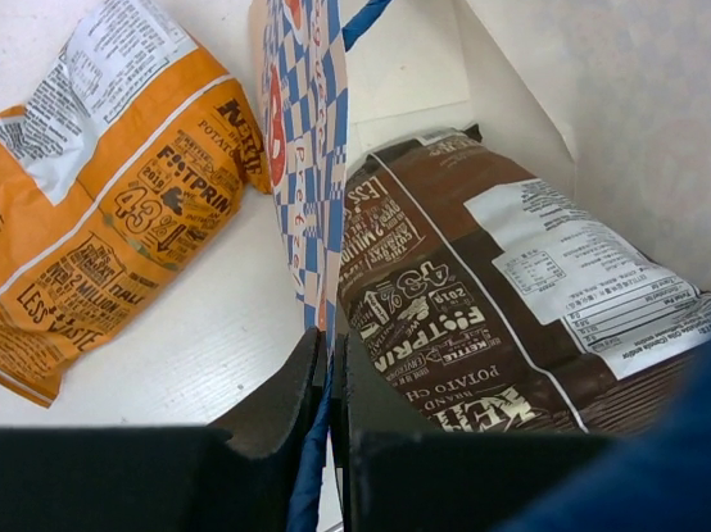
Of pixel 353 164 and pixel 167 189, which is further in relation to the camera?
pixel 353 164

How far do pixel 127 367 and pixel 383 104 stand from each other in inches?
11.11

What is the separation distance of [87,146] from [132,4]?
0.089m

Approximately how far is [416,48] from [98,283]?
284 millimetres

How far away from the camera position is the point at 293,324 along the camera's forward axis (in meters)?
0.397

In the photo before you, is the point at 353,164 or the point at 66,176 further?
the point at 353,164

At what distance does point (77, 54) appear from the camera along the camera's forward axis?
303 millimetres

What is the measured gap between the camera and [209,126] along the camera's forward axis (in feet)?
1.008

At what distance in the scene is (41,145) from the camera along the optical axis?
1.039 ft

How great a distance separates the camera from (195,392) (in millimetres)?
393

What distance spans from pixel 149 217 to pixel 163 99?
0.072 m

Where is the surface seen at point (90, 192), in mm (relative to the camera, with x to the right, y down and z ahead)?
(-168, -46, 317)

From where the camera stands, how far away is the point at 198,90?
307 mm

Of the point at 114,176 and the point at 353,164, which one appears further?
the point at 353,164

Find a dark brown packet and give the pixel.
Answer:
[505,326]

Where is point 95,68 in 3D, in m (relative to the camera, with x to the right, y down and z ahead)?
(-0.156, -0.119, 0.301)

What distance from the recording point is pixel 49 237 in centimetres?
32.5

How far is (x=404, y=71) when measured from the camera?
0.383 m
